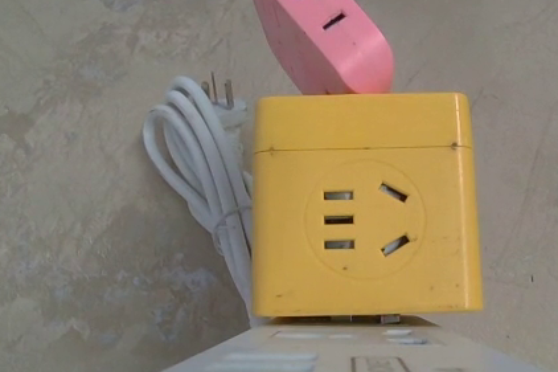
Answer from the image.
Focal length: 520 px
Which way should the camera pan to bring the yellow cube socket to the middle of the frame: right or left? Right.
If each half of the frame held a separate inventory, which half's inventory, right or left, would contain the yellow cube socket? Right.
